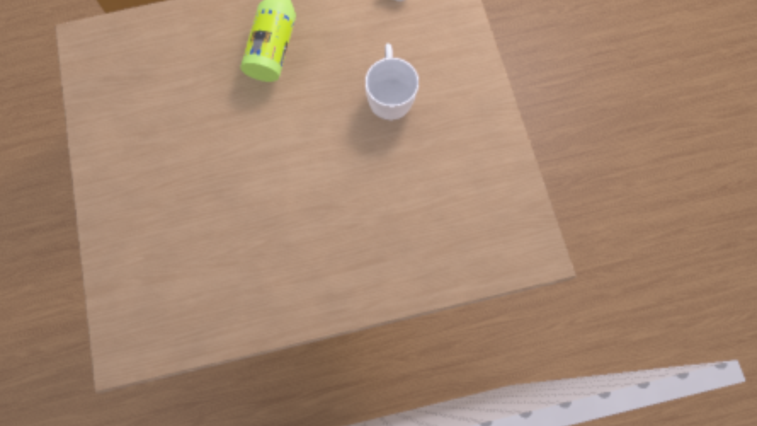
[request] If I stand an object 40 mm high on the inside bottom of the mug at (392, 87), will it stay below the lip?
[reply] Yes
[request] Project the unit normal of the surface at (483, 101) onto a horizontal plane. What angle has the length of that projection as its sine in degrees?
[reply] 0
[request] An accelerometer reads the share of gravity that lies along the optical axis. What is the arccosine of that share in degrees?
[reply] 14
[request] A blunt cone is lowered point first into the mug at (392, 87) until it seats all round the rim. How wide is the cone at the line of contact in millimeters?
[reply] 79
